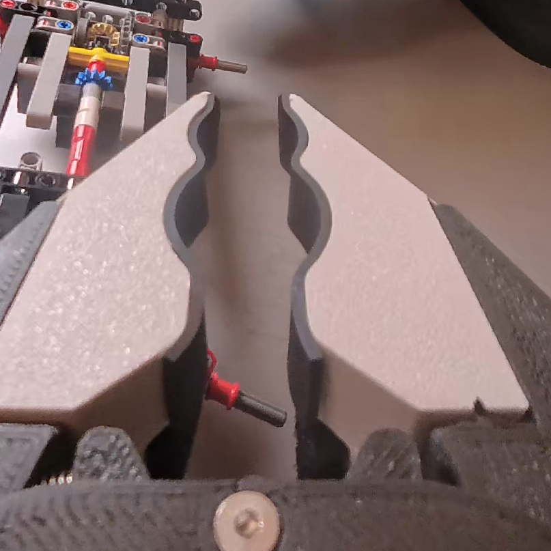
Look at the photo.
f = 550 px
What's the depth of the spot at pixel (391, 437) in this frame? The spot at pixel (391, 437) sits 6.7 cm from the camera.
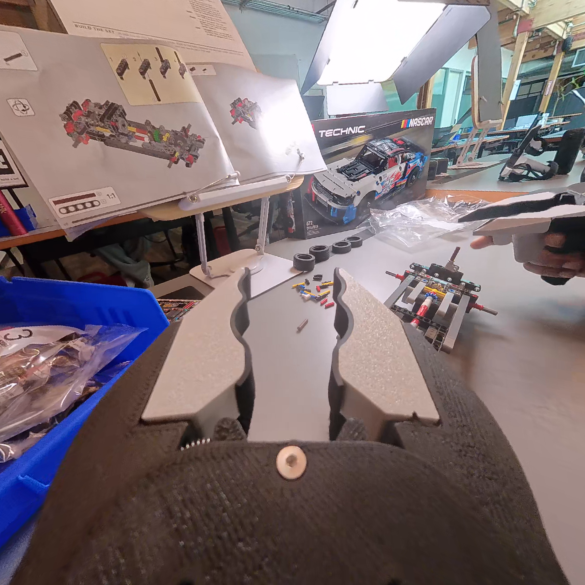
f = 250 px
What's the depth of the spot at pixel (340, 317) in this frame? The spot at pixel (340, 317) sits 10.5 cm from the camera.
